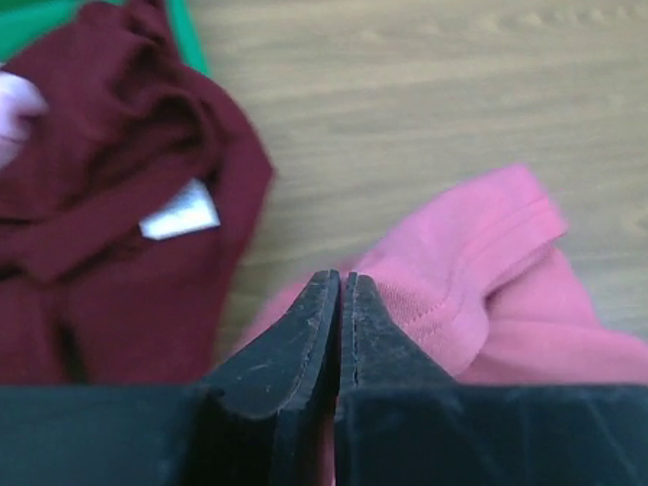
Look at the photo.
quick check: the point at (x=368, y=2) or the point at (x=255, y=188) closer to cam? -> Should be the point at (x=255, y=188).
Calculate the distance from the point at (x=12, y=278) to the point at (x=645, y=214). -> Close to 14.4 inches.
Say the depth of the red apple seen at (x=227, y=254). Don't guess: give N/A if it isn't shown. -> N/A
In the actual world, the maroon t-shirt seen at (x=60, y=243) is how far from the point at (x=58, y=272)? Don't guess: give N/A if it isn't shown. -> I'd say 0.5 inches.
